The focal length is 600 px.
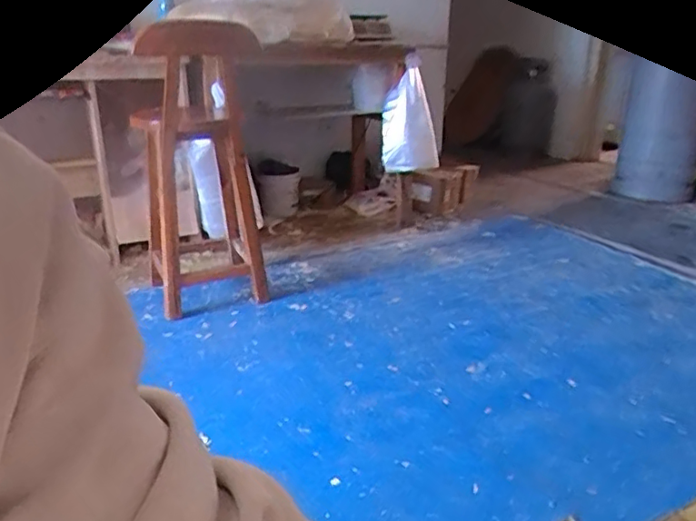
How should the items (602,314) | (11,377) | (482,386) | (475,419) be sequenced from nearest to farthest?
(11,377) → (475,419) → (482,386) → (602,314)

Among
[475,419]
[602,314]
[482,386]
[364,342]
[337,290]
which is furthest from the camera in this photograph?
[337,290]

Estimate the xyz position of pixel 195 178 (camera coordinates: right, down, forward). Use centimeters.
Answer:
(-57.6, -31.1, 226.4)

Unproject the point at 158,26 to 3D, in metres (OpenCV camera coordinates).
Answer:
(-0.502, -0.620, 1.584)

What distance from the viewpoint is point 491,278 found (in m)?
2.284

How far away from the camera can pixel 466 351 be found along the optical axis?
173.2 centimetres

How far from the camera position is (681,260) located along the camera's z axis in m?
2.165

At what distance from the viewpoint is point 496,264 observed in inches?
91.95

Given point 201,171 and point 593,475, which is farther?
point 201,171

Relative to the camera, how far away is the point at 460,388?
5.103ft

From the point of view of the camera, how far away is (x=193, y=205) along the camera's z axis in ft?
7.537

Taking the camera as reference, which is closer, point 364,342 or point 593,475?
point 593,475

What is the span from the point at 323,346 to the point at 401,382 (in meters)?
0.318

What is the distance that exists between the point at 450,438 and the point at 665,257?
53.55 inches

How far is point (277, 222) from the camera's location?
294.6 cm

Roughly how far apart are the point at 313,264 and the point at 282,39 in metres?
0.858

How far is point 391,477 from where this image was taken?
1.228 m

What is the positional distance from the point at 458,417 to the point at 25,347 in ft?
4.301

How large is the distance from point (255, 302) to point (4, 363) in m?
1.895

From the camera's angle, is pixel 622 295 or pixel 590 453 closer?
pixel 590 453

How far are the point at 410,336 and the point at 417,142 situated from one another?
43.08 inches

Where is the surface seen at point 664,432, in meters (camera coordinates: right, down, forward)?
(0.701, 0.381, 1.324)

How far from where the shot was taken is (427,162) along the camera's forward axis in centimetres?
251.1
